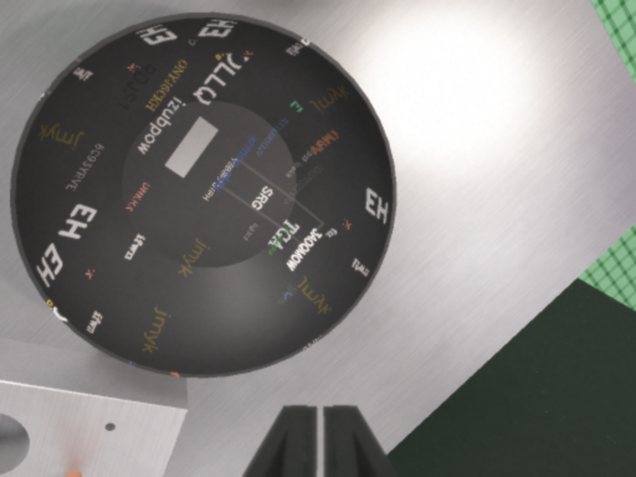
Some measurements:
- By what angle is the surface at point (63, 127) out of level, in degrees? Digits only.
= 55
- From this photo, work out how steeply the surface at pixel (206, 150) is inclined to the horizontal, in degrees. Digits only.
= 0
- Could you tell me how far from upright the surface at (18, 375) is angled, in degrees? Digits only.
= 0
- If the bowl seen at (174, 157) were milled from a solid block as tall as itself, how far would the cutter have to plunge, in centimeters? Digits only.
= 4.1
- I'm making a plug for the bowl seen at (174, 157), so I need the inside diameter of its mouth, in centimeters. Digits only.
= 13.8
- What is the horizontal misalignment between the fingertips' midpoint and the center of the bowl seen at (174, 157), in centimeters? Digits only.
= 0.6
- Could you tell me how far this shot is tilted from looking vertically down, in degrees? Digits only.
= 25
